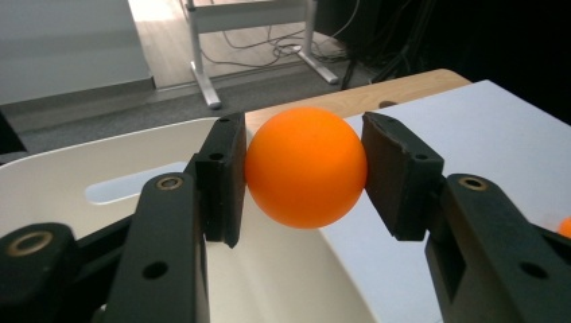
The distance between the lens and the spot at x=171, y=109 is 1.6 m.
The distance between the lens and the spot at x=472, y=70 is 1.4 m.
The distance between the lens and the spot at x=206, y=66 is 2.0 m.
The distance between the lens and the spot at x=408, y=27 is 1.6 m.
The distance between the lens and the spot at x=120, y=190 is 0.4 m.
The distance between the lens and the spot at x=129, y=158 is 0.2 m.
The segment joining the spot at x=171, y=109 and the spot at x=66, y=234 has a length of 1.7 m.
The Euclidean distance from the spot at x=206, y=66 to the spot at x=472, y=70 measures 1.6 m.
